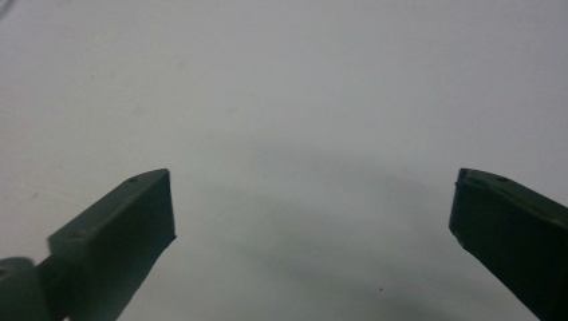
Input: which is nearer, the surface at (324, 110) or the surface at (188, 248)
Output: the surface at (188, 248)
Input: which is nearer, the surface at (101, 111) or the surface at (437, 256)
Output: the surface at (437, 256)
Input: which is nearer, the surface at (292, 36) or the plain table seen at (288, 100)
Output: the plain table seen at (288, 100)
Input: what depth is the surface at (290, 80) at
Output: about 0.178 m
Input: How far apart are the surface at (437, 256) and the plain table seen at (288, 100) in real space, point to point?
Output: about 0.108 m
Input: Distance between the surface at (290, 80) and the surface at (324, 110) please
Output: about 0.032 m
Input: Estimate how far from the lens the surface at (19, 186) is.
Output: about 0.158 m
